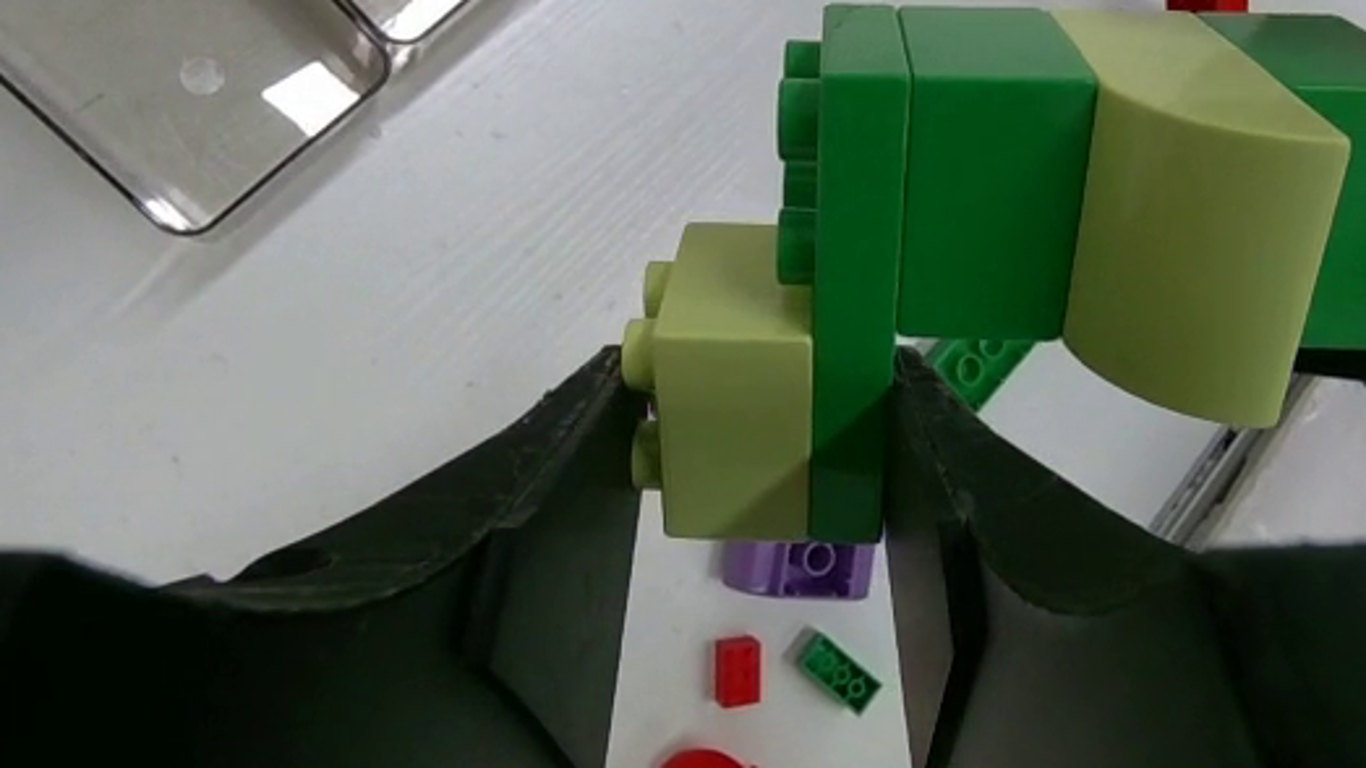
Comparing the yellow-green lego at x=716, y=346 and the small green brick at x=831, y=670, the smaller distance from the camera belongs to the yellow-green lego.
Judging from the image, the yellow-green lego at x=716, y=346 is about four centimetres long.
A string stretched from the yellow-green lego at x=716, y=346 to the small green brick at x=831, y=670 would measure thirty-three centimetres.
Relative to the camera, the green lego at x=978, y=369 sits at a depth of forty-four centimetres.
